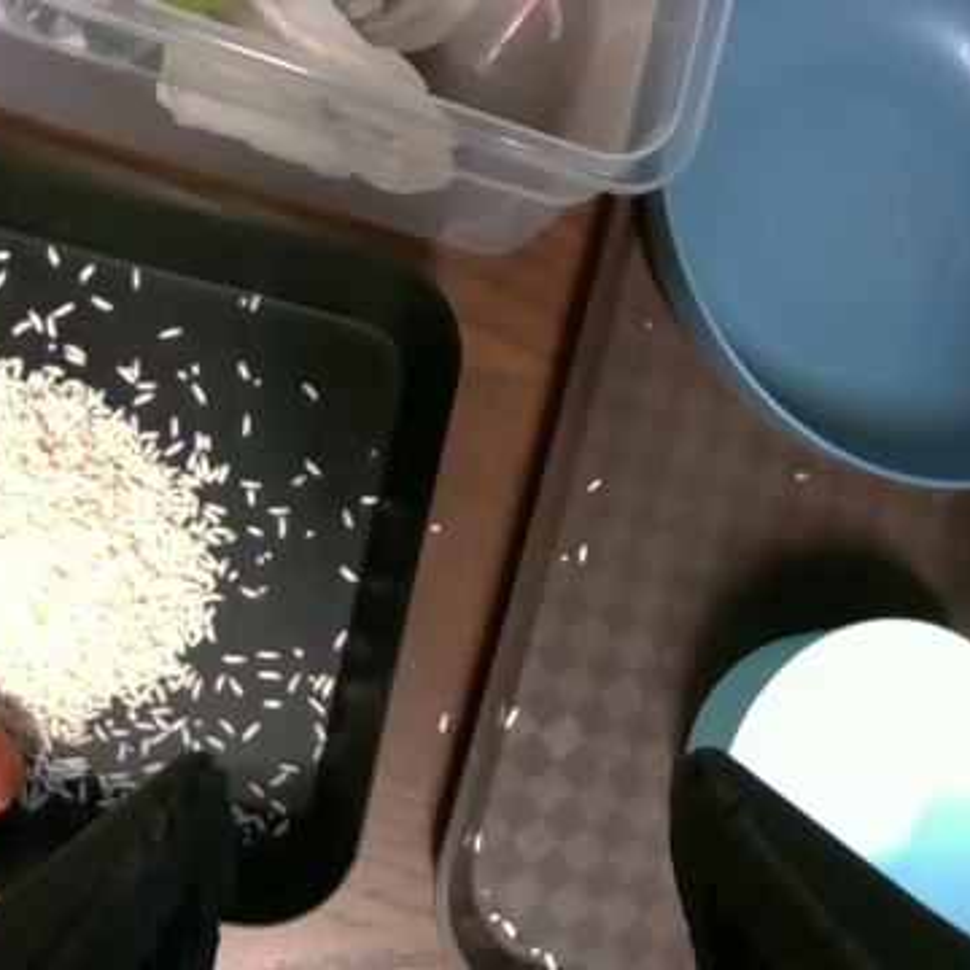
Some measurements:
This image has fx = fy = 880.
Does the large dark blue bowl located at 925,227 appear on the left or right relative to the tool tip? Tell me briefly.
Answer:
Looks like right.
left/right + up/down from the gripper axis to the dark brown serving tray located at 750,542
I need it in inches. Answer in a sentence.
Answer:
It's 4.3 inches right and 3.3 inches down in the gripper's frame.
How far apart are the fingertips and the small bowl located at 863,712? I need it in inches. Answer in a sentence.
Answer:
That's about 10.2 inches.
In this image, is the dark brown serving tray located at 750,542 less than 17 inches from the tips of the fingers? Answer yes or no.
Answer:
yes
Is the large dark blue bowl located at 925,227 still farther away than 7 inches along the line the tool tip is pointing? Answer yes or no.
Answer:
yes
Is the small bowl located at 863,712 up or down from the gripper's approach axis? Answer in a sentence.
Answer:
In the gripper's own frame, the vertical direction toward the small bowl located at 863,712 is down.
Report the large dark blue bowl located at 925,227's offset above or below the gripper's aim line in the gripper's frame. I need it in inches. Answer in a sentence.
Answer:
It's 0.6 inches up.
